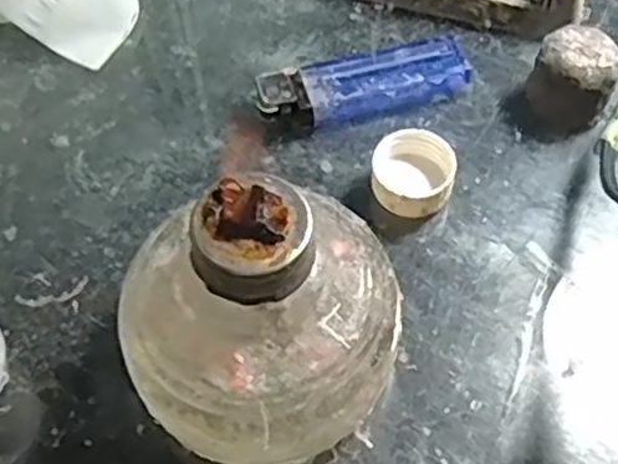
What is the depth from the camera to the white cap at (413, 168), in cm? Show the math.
Edge pixels: (413, 128), (413, 219)
Real span parallel to the image plane ≈ 3.2 cm
Span in pixels = 219 - 128 = 91 px
Focal length ≈ 780 px
Distance = focal length × real span / span in pixels = 780 × 3.2 / 91 = 27.4 cm
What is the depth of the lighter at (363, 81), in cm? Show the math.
Edge pixels: (258, 109), (470, 64)
Real span parallel to the image plane ≈ 8.4 cm
Span in pixels = √((470 - 258)² + (109 - 64)²) = 217 px
Distance = focal length × real span / span in pixels = 780 × 8.4 / 217 = 30.2 cm
